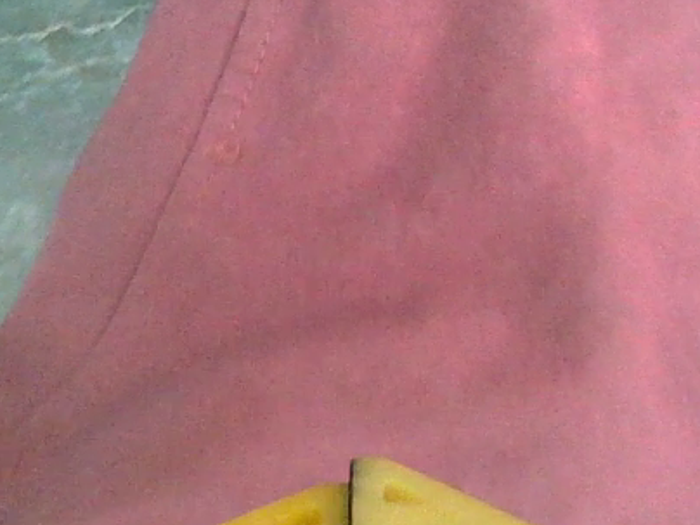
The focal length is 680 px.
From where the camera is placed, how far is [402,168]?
12.2cm

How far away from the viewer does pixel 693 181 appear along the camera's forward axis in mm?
127

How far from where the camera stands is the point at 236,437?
4.80 inches

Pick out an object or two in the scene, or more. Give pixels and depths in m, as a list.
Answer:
- maroon cloth (489, 177): 0.124 m

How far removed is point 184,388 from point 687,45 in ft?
0.365

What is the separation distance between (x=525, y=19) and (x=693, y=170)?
42 mm

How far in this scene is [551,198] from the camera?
125 mm

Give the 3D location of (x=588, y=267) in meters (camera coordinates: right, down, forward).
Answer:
(0.044, 0.001, 0.126)

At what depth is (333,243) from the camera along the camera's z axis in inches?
4.80

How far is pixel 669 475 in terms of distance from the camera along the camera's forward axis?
5.12 inches

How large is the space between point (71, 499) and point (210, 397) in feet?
0.098

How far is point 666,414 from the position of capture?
129 mm

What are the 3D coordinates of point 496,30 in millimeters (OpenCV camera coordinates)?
(26, -42, 122)

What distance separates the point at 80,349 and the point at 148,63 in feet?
0.168

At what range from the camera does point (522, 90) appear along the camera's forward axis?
0.404 ft
